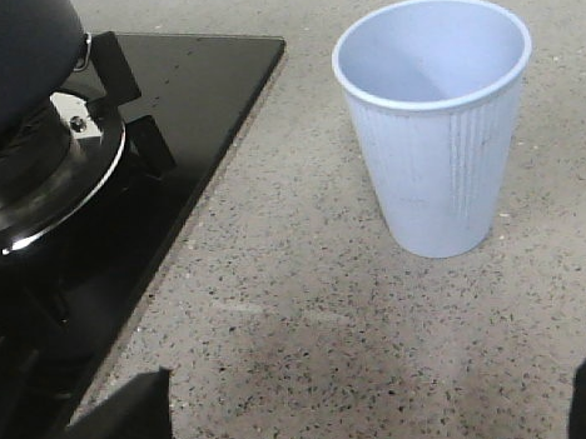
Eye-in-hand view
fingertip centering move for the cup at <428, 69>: 2.9 cm right; 4.5 cm up
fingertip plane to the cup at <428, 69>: 21.2 cm
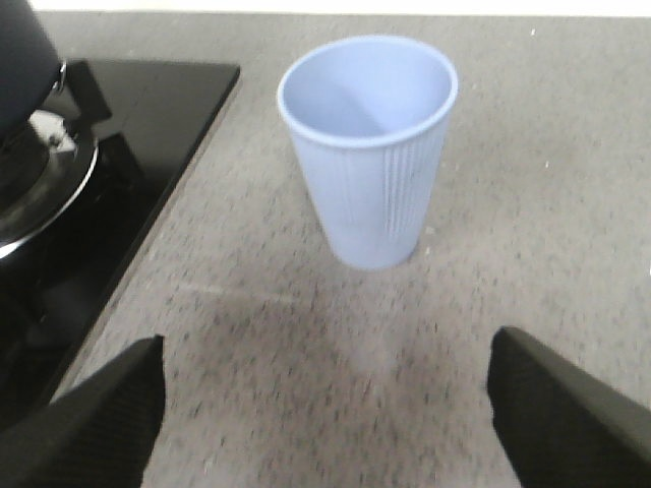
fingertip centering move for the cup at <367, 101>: 2.3 cm right; 4.3 cm up
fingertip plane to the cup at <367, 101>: 18.1 cm
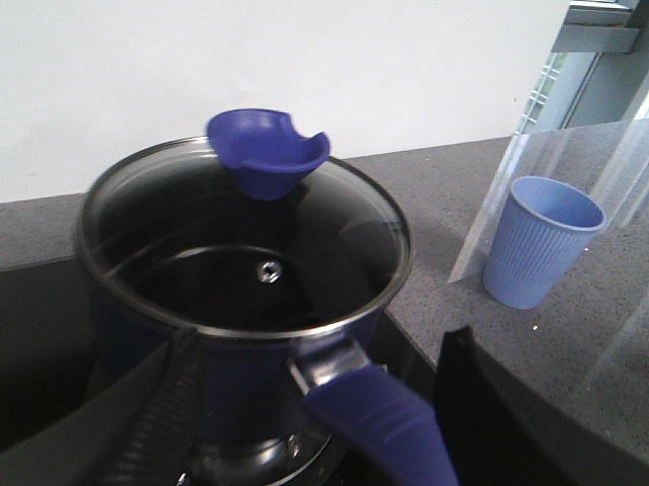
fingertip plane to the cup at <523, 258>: 29.5 cm
